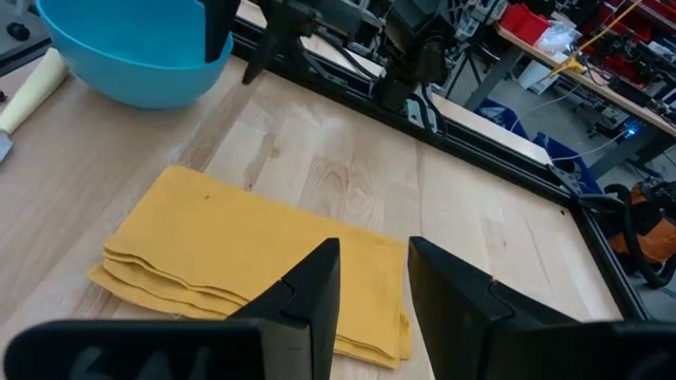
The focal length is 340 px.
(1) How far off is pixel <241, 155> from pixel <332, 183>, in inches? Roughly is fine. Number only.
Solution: 4
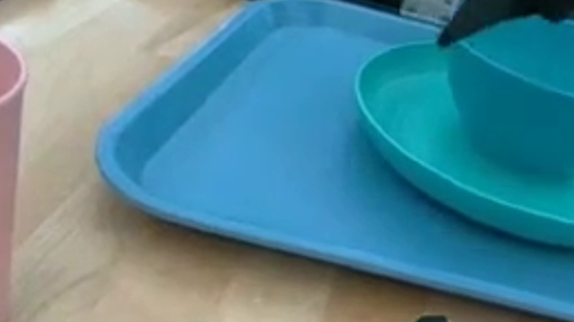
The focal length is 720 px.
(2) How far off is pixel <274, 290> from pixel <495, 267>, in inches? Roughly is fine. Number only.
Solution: 5
